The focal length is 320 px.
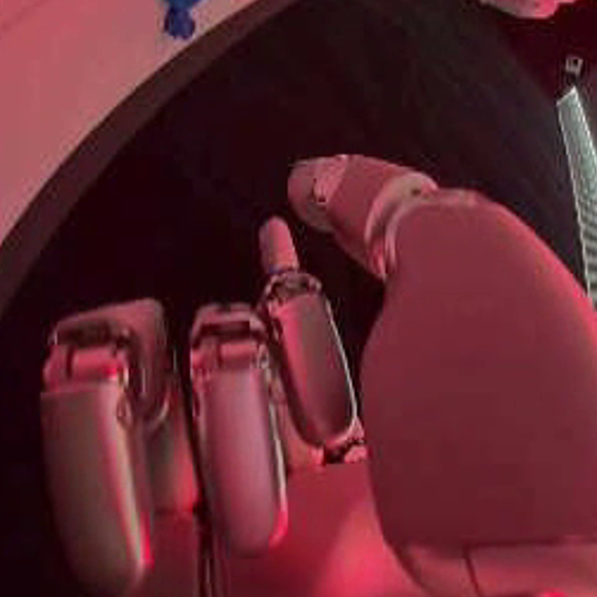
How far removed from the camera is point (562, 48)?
168.9 centimetres

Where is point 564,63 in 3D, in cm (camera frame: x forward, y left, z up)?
(173.4, -212.5, 159.1)

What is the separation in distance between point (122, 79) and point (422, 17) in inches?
63.93

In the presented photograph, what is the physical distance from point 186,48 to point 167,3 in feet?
0.29

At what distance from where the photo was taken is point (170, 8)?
0.688 feet

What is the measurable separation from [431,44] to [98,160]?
4.987ft

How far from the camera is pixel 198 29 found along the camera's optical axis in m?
0.27

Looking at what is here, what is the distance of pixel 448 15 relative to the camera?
1.44m

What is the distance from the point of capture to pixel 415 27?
3.994 feet

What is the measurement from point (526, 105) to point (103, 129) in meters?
2.25

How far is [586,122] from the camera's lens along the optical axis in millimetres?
1536

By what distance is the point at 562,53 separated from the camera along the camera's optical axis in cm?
170.8

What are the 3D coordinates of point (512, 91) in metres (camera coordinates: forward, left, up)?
(1.506, -1.276, 1.038)

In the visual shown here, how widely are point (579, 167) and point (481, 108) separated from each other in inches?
39.13

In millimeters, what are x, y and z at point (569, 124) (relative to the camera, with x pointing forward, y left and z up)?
(1689, -2002, 1067)

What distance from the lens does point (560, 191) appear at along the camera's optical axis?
1417mm

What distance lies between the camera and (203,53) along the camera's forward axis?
12.82 inches

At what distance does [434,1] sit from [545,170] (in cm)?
104.7
